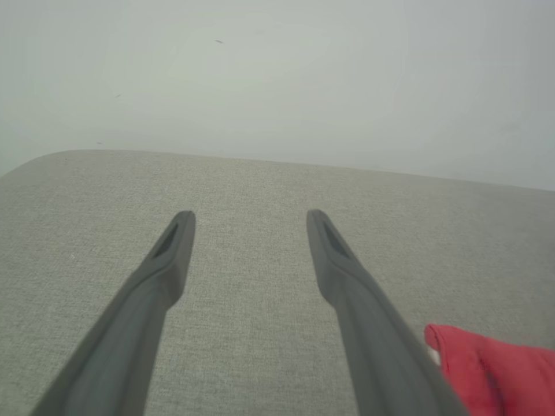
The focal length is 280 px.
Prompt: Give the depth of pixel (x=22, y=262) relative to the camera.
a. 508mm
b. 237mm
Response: b

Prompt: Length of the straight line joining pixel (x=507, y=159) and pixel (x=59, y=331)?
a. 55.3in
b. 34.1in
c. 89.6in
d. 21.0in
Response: b

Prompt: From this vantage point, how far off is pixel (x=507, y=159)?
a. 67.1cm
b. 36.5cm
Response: a

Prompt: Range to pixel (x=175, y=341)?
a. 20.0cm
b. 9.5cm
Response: a

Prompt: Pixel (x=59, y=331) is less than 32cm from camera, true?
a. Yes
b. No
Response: a

